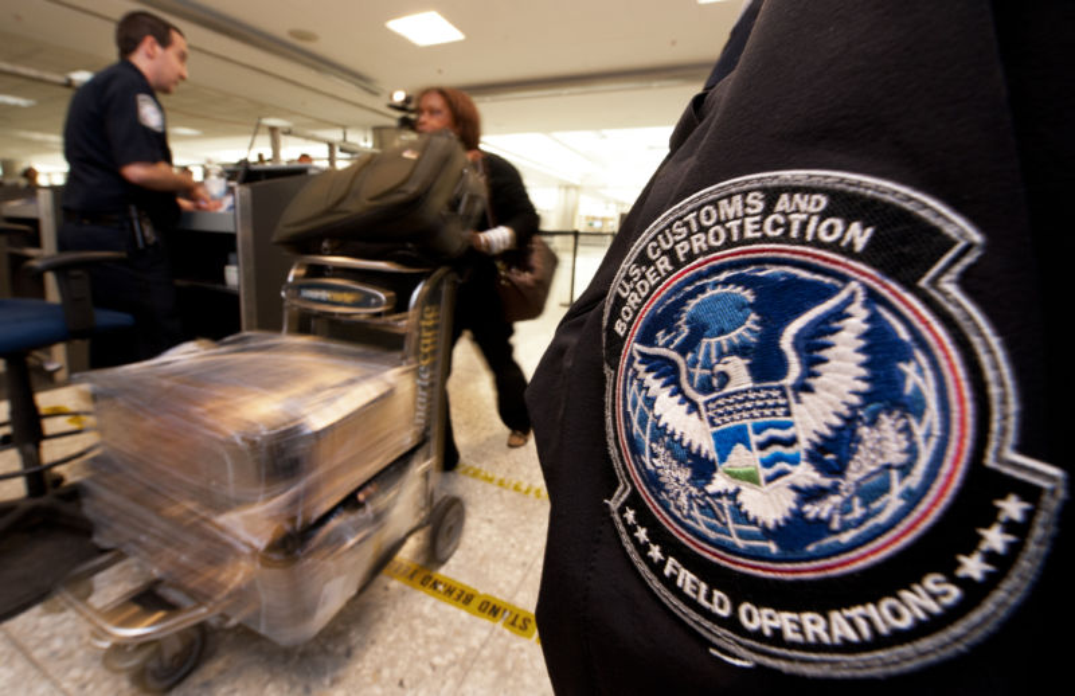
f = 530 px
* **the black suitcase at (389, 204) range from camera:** 132.8 centimeters
